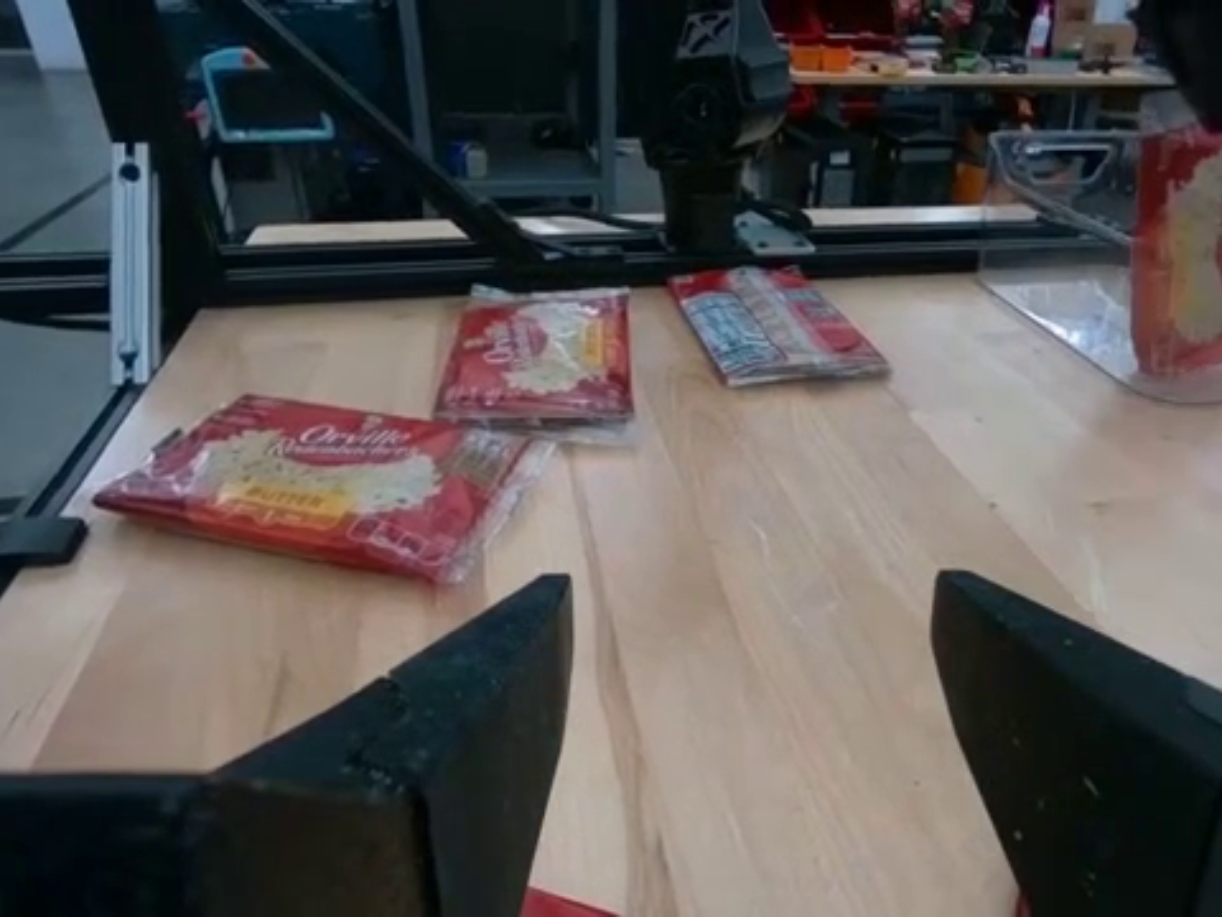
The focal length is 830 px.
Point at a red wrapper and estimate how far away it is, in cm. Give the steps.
Location: (352, 487)
Edges: (151, 453), (510, 513)
Size in the image = sqrt((510 - 151)^2 + (513 - 453)^2) = 364 px
Real size: about 16.7 cm
Distance = focal length * real size / size in the image = 830 * 16.7 / 364 = 38.1 cm
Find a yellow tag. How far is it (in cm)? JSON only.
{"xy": [291, 505], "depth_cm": 34.1}
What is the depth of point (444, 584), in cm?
32.4
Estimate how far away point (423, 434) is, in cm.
39.2
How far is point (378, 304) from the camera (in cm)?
55.8
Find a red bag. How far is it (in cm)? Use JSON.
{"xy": [1218, 179], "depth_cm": 43.9}
